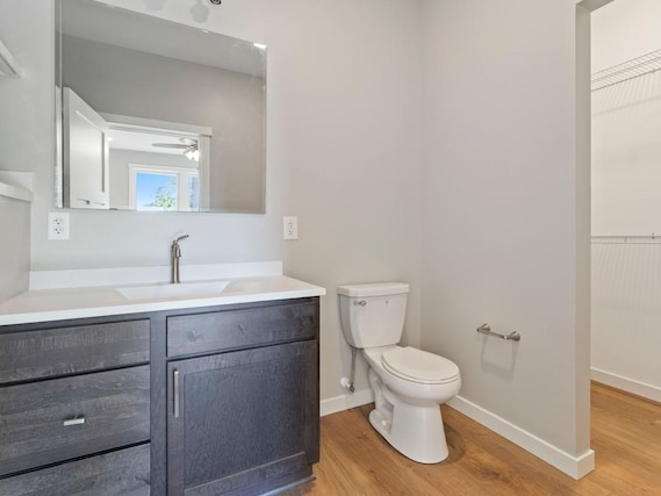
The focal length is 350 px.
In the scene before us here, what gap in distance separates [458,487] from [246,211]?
62.5 inches

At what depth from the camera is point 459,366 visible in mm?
2095

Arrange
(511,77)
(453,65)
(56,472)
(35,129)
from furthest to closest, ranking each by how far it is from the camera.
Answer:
1. (453,65)
2. (511,77)
3. (35,129)
4. (56,472)

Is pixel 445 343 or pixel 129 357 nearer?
pixel 129 357

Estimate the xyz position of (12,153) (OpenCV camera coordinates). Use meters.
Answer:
(-1.26, -0.37, 1.39)

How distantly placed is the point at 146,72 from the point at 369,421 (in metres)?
2.12

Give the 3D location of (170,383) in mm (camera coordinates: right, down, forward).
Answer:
(-539, 457, 1171)

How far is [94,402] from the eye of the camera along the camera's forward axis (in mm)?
1068

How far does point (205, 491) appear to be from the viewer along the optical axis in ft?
4.06

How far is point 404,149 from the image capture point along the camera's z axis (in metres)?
2.28

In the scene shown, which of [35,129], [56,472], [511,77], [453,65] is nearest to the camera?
[56,472]

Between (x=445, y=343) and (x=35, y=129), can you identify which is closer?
(x=35, y=129)

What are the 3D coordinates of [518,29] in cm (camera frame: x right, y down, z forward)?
(95, -110, 173)

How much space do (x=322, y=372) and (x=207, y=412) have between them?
0.90 m

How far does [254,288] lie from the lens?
1.44 metres

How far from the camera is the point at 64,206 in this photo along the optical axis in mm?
1464

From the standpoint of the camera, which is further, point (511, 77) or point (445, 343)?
point (445, 343)

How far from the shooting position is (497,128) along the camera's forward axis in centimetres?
184

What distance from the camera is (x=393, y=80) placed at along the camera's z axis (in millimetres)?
2224

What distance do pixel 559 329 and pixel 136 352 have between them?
173 centimetres

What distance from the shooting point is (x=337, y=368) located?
6.81 ft

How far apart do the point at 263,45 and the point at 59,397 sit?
1.77 m

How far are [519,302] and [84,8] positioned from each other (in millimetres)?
2423
